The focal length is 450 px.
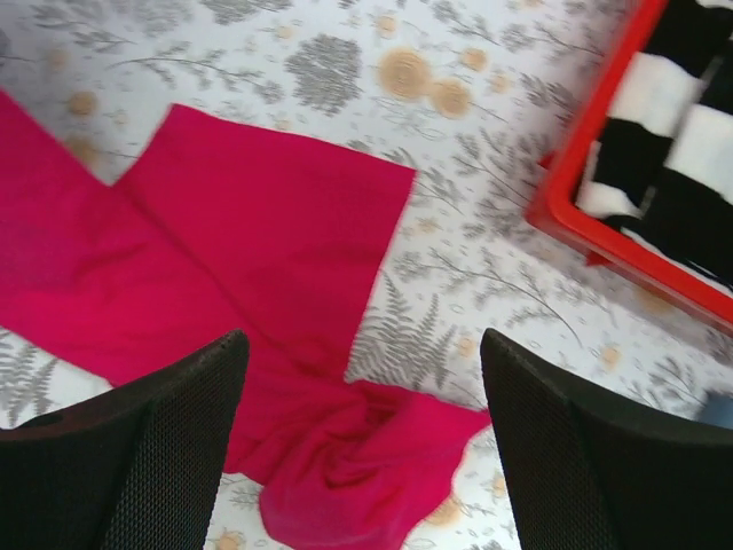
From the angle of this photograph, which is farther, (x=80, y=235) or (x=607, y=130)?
(x=607, y=130)

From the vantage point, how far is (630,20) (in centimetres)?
28.1

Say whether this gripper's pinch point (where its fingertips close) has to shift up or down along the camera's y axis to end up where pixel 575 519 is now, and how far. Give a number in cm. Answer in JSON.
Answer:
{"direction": "down", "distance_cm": 2.4}

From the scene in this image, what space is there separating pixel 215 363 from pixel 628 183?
0.320 meters

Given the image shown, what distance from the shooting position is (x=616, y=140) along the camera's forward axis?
32.5 cm

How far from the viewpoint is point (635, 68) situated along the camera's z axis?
0.331 meters

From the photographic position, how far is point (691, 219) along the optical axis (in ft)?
1.023

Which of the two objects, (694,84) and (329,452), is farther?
(694,84)

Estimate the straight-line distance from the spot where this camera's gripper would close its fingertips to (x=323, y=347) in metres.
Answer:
0.182

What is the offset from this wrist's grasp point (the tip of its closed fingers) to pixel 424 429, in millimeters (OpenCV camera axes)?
(35, 69, 116)

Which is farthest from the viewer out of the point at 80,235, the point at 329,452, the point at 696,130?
the point at 696,130

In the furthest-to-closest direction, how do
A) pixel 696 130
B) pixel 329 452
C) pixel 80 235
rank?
pixel 696 130 > pixel 80 235 > pixel 329 452

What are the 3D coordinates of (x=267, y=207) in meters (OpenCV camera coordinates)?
(-0.073, -0.053, 0.330)

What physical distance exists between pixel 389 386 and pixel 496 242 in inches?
5.37

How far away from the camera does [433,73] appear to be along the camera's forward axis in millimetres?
348

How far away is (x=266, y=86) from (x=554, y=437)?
32.4 centimetres

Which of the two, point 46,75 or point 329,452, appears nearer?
point 329,452

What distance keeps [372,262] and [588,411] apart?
0.855 ft

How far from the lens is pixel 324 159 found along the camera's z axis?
0.337 meters

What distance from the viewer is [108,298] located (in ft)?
0.991

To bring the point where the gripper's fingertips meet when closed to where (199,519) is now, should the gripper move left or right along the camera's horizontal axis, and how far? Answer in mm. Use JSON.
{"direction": "left", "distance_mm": 39}

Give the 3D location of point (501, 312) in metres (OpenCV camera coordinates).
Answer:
(0.103, 0.025, 0.344)

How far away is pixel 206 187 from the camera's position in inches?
12.83

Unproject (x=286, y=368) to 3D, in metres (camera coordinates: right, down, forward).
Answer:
(-0.056, 0.062, 0.317)

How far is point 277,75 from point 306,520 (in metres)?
0.304

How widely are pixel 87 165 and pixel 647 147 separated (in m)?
0.408

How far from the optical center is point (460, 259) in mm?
343
